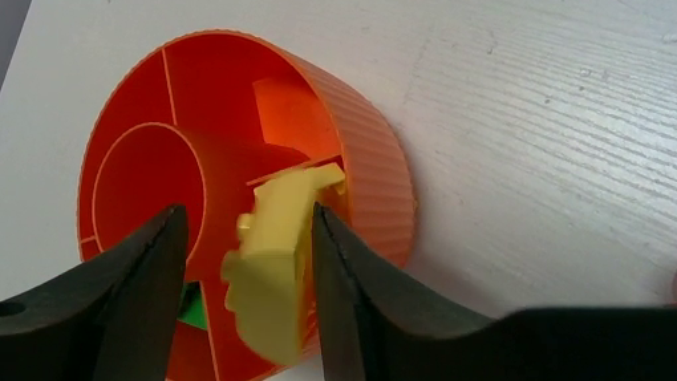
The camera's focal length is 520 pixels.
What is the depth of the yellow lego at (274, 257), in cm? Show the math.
Actual span ≈ 6.2 cm
Edges: (251, 348), (297, 168)
Span in pixels = √((297 − 251)² + (348 − 168)²) = 186 px
Depth = focal length × actual span ÷ span in pixels = 520 × 6.2 ÷ 186 = 17.3 cm
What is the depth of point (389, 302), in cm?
8.1
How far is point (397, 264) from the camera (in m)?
0.223
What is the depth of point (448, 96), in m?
0.255
